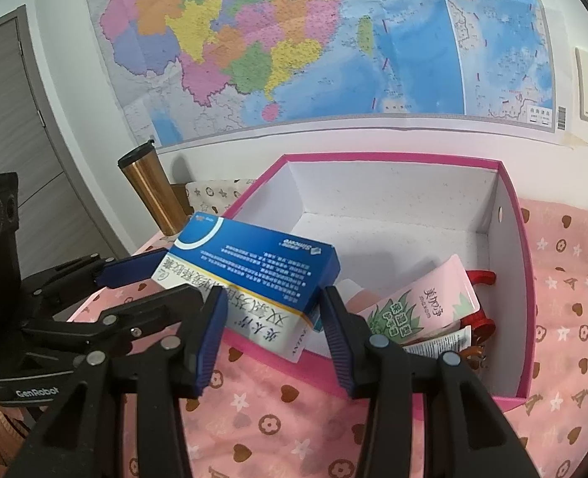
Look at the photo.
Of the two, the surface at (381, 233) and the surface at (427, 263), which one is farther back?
The surface at (381, 233).
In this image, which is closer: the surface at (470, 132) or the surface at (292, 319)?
The surface at (292, 319).
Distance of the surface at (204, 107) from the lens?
0.405 metres.
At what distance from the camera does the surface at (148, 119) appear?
0.509 metres.
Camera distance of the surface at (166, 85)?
0.407 metres.
